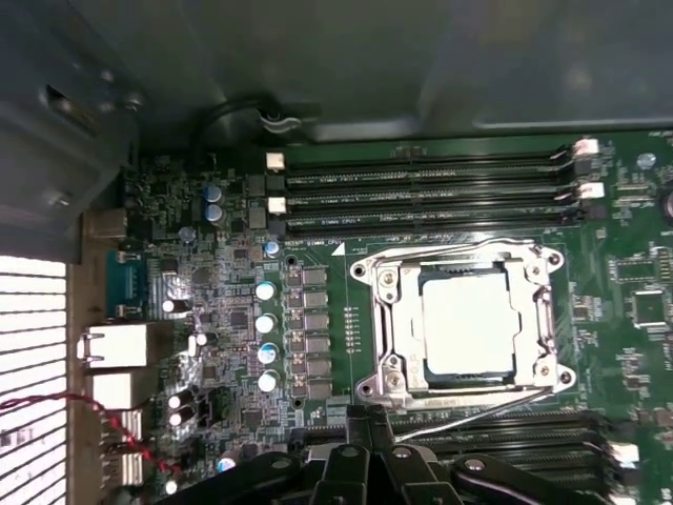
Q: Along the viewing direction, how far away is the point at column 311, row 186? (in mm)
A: About 200 mm from the camera.
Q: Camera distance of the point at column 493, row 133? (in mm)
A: About 204 mm.
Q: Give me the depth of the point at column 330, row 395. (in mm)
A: Roughly 186 mm.
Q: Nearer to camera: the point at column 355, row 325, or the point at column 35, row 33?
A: Looks like the point at column 35, row 33.
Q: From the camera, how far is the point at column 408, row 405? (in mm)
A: The point at column 408, row 405 sits about 191 mm away.
